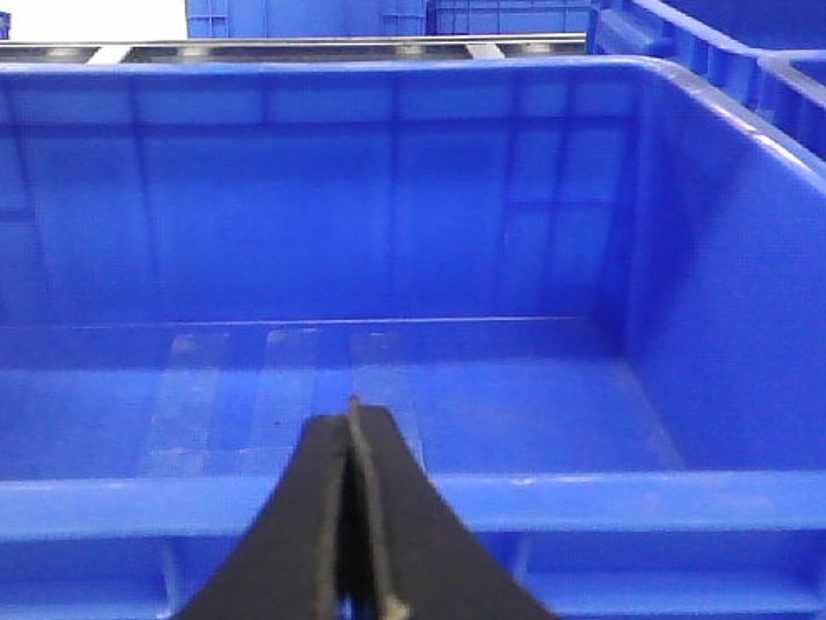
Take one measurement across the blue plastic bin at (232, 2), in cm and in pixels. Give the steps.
Physical size: about 36.5 cm
Edges: (187, 3), (425, 1)
Size in pixels = sqrt((425 - 187)^2 + (3 - 1)^2) = 238 px
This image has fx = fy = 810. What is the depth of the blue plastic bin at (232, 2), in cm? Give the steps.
Distance = focal length * physical size / size in pixels = 810 * 36.5 / 238 = 124.2 cm
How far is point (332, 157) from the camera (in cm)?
43.4
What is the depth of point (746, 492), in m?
0.17
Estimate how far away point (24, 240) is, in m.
0.46
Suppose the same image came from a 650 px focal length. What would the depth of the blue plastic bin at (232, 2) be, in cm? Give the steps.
Distance = focal length * physical size / size in pixels = 650 * 36.5 / 238 = 99.7 cm
